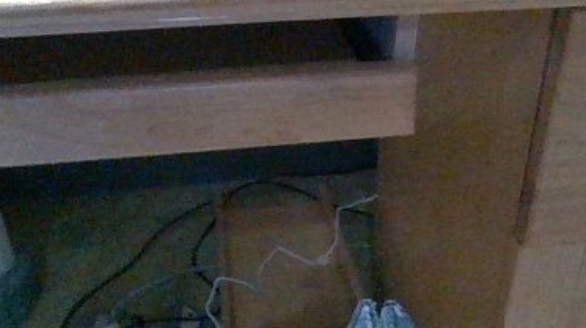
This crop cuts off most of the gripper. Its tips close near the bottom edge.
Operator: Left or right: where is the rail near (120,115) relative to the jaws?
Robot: Left
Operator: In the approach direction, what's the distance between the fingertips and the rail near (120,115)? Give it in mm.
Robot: 266 mm
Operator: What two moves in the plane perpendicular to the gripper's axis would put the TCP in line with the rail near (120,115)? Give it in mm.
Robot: Left by 129 mm / down by 80 mm
